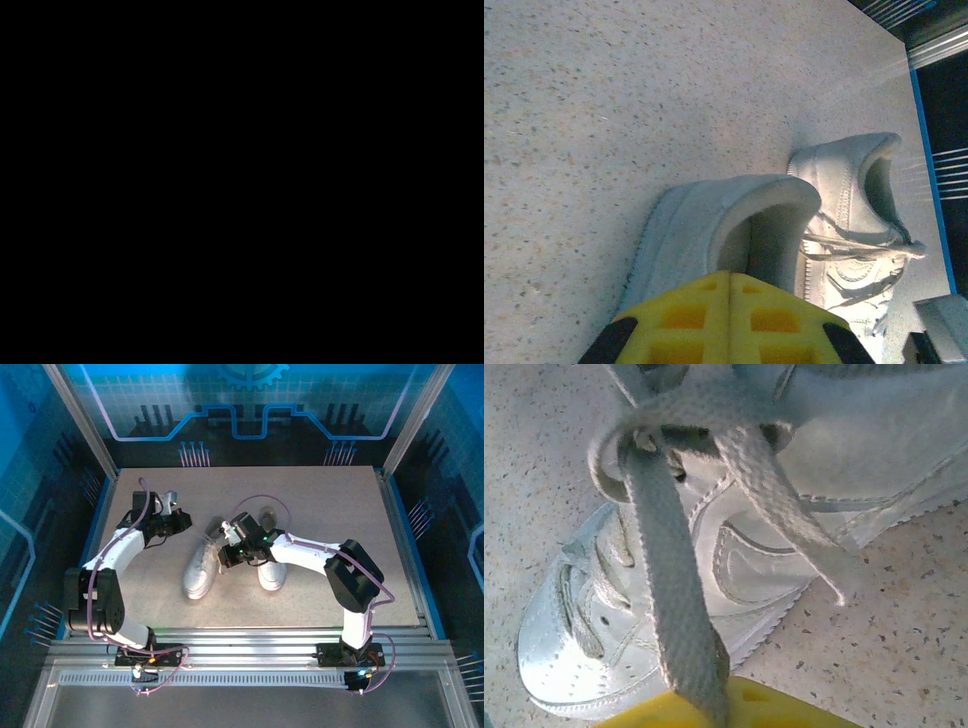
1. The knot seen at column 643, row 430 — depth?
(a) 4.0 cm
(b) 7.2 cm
b
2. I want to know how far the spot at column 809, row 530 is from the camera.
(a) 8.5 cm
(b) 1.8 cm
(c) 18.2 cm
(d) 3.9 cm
a
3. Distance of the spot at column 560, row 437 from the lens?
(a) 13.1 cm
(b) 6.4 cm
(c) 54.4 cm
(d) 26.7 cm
d
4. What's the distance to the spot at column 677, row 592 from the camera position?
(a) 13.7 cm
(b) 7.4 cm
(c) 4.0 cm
b
